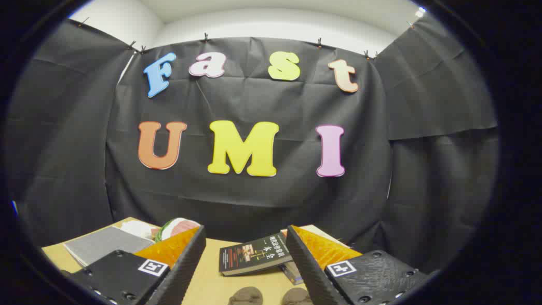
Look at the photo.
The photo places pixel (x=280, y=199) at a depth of 82 cm.
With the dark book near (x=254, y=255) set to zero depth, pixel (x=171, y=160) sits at 34 cm.
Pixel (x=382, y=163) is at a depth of 85 cm.
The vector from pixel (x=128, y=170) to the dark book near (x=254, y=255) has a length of 91 cm.
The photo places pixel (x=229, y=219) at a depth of 78 cm.
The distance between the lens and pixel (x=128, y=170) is 75 cm.
